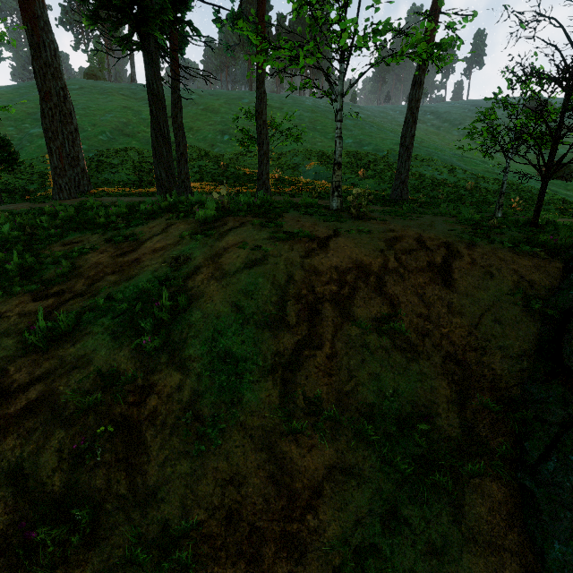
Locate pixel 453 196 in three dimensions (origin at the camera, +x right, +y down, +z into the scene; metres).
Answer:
(12.81, -6.90, 21.98)

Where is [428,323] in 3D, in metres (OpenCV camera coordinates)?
(2.14, 0.56, 4.33)

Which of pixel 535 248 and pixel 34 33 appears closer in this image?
pixel 535 248

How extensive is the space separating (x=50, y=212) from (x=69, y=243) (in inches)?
210

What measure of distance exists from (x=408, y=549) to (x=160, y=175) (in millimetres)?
14714

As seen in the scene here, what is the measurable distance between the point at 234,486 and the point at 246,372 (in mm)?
1296

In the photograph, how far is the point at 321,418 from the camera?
366 centimetres

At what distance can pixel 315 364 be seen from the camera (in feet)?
12.9

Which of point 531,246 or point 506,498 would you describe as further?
point 531,246

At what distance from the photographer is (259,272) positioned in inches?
184

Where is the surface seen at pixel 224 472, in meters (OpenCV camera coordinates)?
(-0.74, 2.20, 3.39)

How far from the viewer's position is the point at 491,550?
313 centimetres

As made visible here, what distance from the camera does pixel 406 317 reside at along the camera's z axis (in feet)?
14.3

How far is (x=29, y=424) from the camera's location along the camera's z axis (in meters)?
3.35

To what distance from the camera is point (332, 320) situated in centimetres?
428

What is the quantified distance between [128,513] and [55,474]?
90 centimetres

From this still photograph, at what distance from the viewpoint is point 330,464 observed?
3590 millimetres

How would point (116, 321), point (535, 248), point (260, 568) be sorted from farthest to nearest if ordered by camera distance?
1. point (535, 248)
2. point (116, 321)
3. point (260, 568)

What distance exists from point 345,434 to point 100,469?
9.47 ft

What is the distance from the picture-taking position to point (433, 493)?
3.48 meters

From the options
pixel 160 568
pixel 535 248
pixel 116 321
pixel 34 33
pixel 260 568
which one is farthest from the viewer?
pixel 34 33

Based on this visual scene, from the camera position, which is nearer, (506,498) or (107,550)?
(107,550)

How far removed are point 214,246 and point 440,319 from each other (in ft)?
13.6
